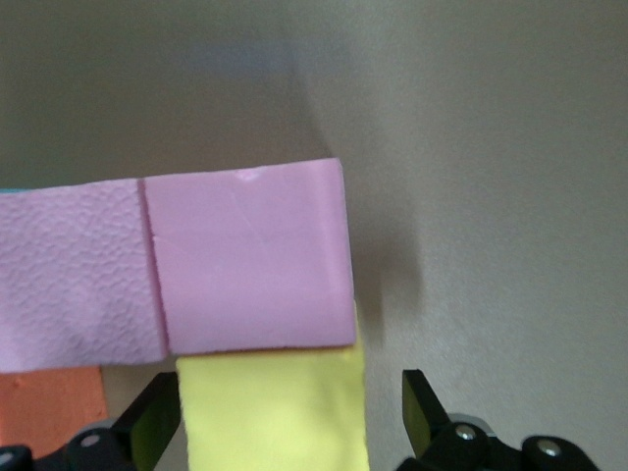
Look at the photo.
In this photo, which way should my eyes move to go from the pink block at <251, 242> to the orange block at <46, 404>, left or right?
=> Left.
When shrinking the frame from the right edge only, which survives the crop longest, the orange block at <46, 404> or the pink block at <251, 242>?
=> The orange block.
